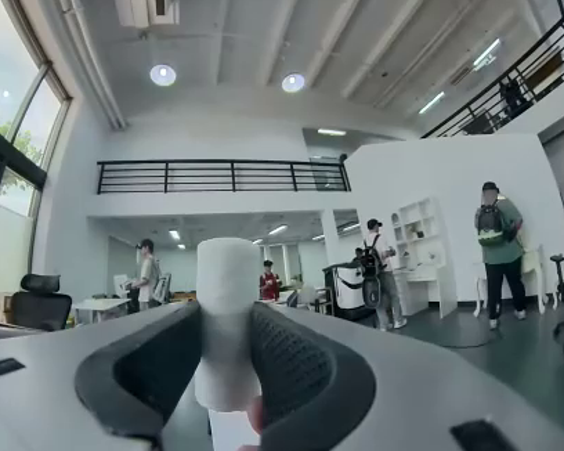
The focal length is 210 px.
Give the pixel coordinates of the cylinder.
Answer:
(227, 309)

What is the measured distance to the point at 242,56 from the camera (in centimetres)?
411.9

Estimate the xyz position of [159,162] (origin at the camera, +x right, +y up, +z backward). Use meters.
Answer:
(-2.605, 1.353, -3.850)

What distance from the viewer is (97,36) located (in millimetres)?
2196

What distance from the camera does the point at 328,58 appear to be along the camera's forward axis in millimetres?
4711

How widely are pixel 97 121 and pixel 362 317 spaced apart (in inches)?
265.38

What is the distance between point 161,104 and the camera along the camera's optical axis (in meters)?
4.113

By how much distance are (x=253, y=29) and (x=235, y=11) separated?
60.1cm

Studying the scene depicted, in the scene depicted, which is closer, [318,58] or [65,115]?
[65,115]

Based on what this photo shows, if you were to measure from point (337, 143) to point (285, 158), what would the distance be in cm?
314.9

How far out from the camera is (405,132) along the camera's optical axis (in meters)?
7.044

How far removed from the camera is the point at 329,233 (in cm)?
486.7

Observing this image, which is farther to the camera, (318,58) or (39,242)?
(318,58)

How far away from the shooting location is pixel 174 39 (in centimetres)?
308.7

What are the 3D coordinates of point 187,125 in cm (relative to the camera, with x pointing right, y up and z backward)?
(-220.3, 242.3, -430.1)

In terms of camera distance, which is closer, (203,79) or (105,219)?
(105,219)

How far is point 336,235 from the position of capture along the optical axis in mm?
4927

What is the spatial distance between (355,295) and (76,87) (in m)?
6.524
